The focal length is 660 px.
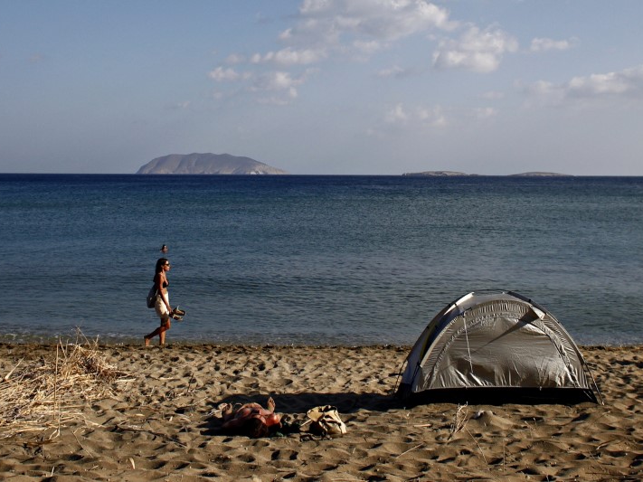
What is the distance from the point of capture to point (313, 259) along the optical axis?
83.6ft

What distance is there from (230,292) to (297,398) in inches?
395

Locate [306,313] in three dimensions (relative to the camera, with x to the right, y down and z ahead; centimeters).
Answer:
(-39, 183, 1670)

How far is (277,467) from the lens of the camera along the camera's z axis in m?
6.70

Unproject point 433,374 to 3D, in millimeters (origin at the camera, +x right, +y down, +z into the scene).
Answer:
(1517, 1811, 8927)

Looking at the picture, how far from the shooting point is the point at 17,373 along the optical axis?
10.1 meters

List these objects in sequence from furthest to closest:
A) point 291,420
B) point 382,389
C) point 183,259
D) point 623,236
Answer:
point 623,236 → point 183,259 → point 382,389 → point 291,420

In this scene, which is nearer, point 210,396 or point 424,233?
point 210,396

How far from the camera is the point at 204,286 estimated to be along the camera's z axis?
20.3m

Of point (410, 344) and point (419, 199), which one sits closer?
point (410, 344)

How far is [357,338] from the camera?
1460cm

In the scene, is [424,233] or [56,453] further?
[424,233]

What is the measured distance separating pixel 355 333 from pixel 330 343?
87 centimetres

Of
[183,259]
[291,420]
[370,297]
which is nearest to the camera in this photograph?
[291,420]

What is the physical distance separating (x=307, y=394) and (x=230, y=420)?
78.6 inches

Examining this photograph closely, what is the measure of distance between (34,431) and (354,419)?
12.4 ft

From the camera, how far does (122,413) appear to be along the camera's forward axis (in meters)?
8.49

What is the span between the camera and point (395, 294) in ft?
61.6

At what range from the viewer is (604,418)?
27.0 ft

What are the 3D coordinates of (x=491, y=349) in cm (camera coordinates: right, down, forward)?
(232, 148, 899)

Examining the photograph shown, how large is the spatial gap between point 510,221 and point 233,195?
4190cm

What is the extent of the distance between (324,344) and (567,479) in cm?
818

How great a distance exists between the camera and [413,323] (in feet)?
51.3
